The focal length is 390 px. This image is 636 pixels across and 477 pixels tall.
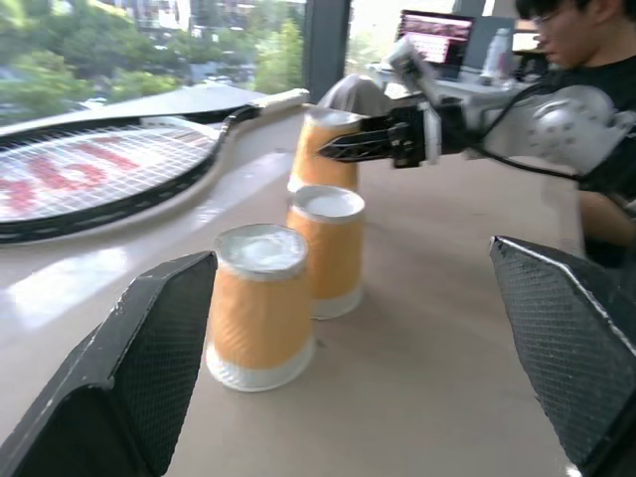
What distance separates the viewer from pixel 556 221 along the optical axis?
1.472ft

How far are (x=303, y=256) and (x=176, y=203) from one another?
25.1 centimetres

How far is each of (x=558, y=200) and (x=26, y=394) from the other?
566 millimetres

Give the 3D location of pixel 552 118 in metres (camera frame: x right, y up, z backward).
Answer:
(0.200, 0.103, -0.336)

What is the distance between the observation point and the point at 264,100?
680 mm

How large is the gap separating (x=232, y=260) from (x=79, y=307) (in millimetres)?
149

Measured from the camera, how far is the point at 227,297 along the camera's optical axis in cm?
21.7

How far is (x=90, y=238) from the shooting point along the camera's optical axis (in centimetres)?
35.6

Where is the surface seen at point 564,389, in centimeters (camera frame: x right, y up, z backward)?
(4.4, -2.7, -6.9)

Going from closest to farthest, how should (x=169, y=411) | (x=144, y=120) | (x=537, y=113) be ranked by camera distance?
(x=169, y=411) < (x=537, y=113) < (x=144, y=120)

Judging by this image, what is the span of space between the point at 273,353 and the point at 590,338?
0.19 metres

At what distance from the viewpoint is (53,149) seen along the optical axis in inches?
18.67

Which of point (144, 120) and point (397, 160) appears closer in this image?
point (397, 160)

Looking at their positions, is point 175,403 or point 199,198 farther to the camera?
point 199,198

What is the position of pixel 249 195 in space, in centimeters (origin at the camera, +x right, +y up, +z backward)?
(-7.9, 5.0, -45.0)

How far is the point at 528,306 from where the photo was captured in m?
0.08

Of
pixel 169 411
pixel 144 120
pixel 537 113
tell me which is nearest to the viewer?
pixel 169 411

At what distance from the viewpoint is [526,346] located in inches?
3.21

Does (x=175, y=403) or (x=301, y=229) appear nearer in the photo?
(x=175, y=403)

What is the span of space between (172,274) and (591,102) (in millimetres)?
390

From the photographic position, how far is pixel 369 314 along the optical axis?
302mm

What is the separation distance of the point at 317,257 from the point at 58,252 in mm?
233

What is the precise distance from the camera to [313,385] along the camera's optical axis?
0.794ft
